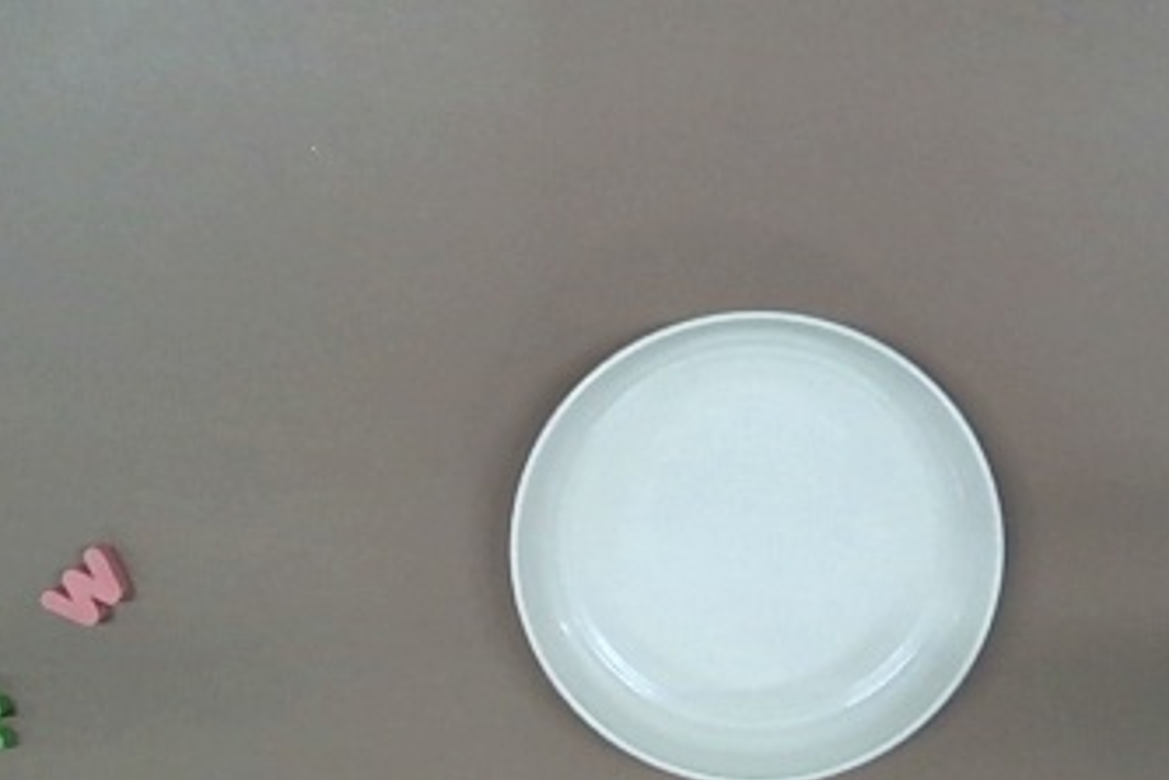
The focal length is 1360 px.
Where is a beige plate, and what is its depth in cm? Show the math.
Pixel: (754, 547)
Opposite edges: (512, 550), (1002, 550)
Span in pixels = 1002 - 512 = 490 px
True span ≈ 19.9 cm
Depth = focal length × true span / span in pixels = 1360 × 19.9 / 490 = 55.2 cm
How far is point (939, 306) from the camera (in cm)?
55.4
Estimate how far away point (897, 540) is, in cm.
56.6
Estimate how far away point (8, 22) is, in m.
0.537
